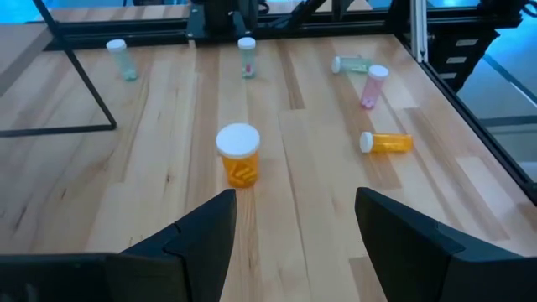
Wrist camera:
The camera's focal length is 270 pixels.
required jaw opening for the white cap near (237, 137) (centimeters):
4.5
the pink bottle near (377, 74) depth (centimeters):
37.3
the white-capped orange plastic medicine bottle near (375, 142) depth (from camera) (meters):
0.350
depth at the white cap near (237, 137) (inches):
11.2
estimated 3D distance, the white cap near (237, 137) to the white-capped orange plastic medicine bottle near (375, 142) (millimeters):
182
